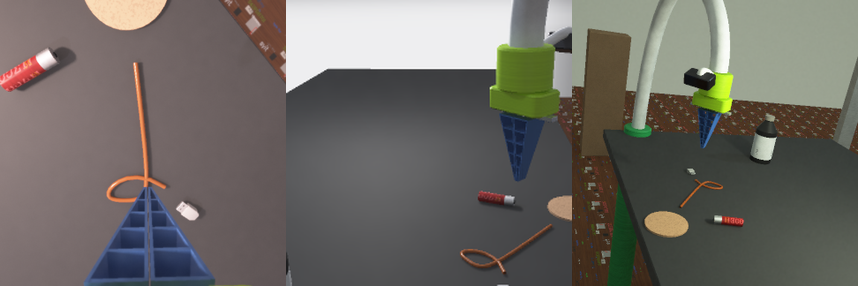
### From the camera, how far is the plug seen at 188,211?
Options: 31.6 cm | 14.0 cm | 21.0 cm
31.6 cm

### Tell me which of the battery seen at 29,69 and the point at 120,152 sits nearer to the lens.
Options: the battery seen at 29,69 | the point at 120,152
the battery seen at 29,69

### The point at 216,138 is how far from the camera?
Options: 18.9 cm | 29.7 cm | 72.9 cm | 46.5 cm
29.7 cm

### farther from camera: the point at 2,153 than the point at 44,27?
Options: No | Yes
Yes

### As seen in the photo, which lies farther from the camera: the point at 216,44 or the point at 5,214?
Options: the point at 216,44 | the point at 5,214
the point at 5,214

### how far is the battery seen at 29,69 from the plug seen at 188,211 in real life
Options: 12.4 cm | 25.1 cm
25.1 cm

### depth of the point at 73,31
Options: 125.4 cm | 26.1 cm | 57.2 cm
26.1 cm

